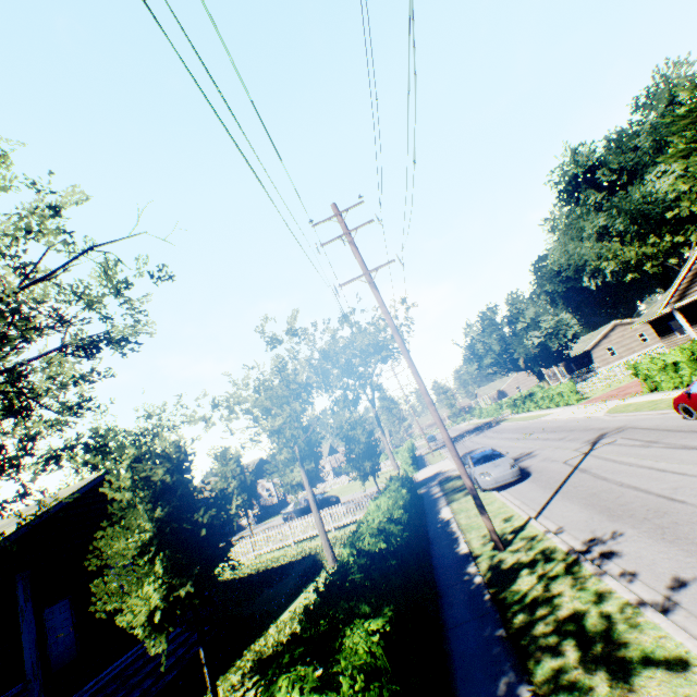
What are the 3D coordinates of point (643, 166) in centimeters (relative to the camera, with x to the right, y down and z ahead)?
(4871, -3016, 5762)

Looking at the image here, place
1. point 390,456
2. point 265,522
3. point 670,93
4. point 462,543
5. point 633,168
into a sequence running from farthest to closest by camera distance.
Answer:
point 633,168 → point 670,93 → point 390,456 → point 265,522 → point 462,543

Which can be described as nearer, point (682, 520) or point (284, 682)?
point (284, 682)

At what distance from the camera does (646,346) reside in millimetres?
52688

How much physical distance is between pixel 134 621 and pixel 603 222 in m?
71.7

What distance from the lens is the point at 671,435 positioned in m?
12.8

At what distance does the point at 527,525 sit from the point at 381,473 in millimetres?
40235

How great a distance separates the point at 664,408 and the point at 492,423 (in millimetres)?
38840

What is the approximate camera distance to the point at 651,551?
264 inches

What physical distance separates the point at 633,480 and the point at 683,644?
23.5 feet

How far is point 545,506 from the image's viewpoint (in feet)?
37.0

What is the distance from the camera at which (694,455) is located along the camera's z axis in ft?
33.3

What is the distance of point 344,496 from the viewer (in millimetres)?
34844

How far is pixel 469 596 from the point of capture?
7.71 m

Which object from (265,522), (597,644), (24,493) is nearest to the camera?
(597,644)

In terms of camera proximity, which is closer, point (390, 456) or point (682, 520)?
point (682, 520)

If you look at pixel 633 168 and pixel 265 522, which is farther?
pixel 633 168

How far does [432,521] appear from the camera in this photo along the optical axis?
48.5 ft

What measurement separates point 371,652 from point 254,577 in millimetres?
17036

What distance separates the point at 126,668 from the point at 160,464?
7.53m

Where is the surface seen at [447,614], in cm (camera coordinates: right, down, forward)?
(209, 564, 738)

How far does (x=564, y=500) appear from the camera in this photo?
1108cm

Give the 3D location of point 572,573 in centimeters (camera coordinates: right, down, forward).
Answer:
(444, 446, 691)
